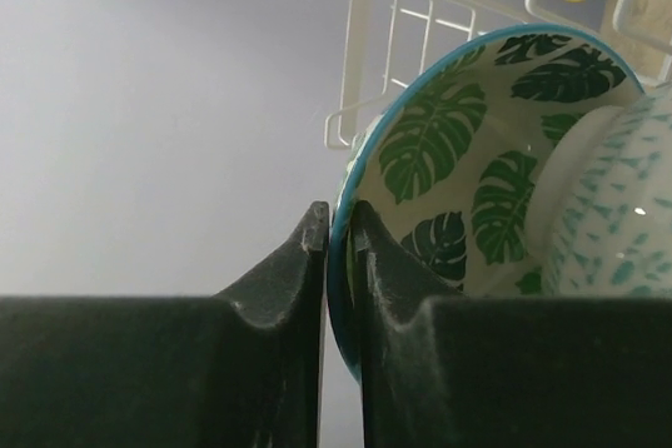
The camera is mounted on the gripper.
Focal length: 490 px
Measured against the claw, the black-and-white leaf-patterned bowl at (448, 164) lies right.
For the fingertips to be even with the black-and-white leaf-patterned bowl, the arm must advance 2.7 centimetres.
